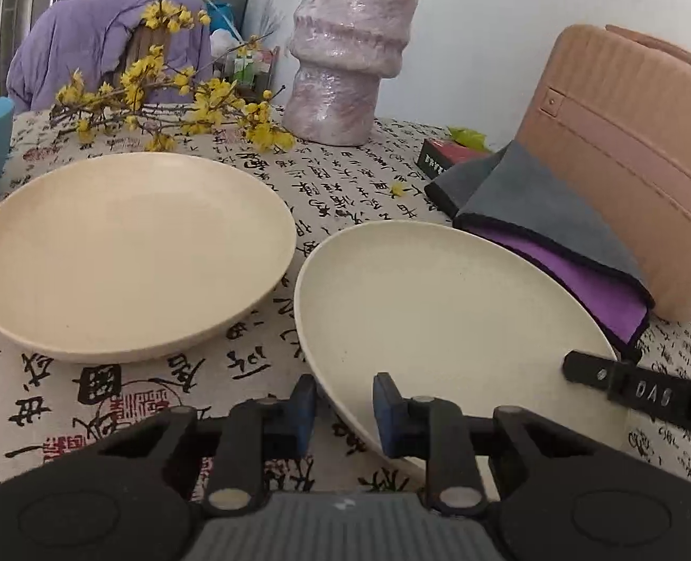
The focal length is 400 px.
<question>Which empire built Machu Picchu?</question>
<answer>The Inca Empire built Machu Picchu.</answer>
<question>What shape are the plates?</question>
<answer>Round</answer>
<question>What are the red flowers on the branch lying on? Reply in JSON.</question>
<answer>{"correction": "the flowers are yellow, not red", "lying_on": "table"}</answer>
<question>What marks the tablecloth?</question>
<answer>Black and red East Asian-style characters</answer>
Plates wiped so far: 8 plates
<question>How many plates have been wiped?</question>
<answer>8 plates</answer>
<question>Measure how far the wrapped lilac vase at (x=349, y=41) and point (x=254, y=10) are from each other.</question>
<answer>2351 mm</answer>
